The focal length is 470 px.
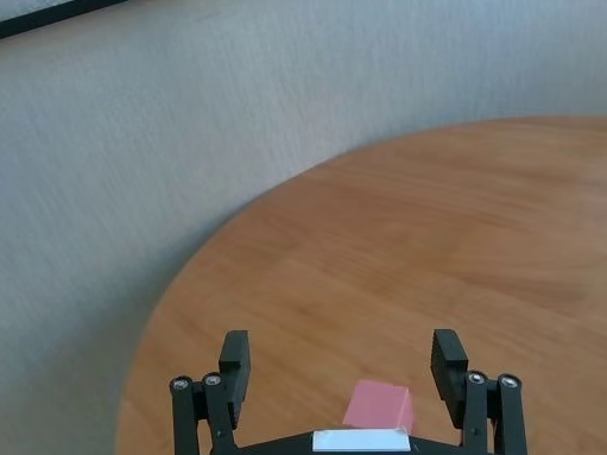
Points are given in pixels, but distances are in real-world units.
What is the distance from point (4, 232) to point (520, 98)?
28.78 inches

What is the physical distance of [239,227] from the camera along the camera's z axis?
511mm

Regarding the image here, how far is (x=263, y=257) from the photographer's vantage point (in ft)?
1.493

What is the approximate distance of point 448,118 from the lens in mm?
675

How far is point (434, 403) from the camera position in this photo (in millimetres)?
283

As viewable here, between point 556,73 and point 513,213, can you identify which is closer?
point 513,213

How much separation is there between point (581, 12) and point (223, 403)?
86.5 centimetres

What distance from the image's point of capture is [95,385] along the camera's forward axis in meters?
0.547

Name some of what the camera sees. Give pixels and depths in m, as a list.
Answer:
- pink block (379, 409): 0.254 m

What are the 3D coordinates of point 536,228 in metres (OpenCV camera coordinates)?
(0.197, 0.001, 0.388)

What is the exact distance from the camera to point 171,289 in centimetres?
44.6

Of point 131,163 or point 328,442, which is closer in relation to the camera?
point 328,442

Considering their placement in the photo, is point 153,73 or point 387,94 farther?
point 387,94

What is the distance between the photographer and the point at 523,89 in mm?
735

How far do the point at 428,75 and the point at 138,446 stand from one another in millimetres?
549

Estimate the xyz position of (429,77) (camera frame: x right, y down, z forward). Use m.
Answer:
(0.172, -0.205, 0.629)

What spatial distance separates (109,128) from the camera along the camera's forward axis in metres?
0.449

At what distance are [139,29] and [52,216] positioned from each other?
197 millimetres
